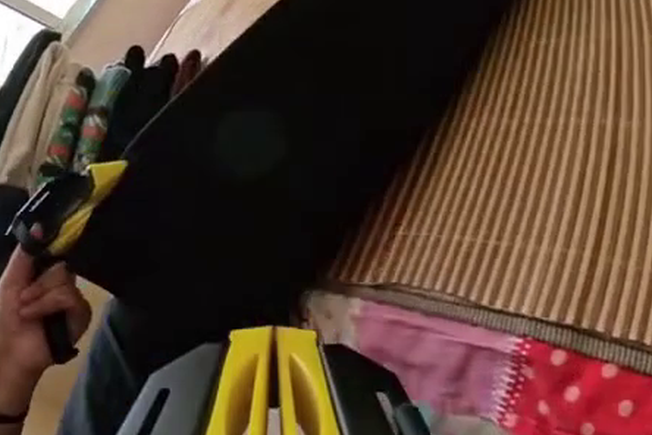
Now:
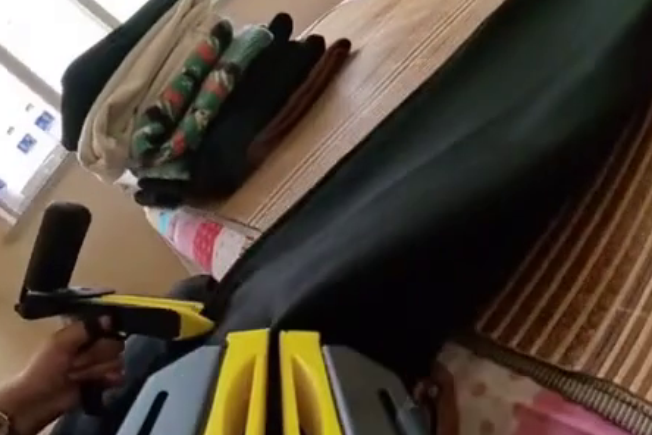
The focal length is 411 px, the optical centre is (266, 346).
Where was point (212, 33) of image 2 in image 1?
[76, 82]
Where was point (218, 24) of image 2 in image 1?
[79, 72]
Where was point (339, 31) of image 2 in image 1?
[188, 43]
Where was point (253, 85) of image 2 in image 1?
[123, 122]
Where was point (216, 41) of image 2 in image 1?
[82, 89]
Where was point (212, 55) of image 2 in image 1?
[82, 102]
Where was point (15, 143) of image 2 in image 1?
out of view
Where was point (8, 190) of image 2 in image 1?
out of view
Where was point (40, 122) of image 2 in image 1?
out of view
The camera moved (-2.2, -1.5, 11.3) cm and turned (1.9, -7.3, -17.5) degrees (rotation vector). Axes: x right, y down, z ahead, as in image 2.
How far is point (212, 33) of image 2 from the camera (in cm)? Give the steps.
Same point in image 1: (76, 82)
Lens distortion: too large to triangulate
Estimated depth ≈ 63.5 cm
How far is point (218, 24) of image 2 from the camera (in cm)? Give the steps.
Same point in image 1: (79, 72)
Lens distortion: too large to triangulate
Estimated depth ≈ 63.4 cm
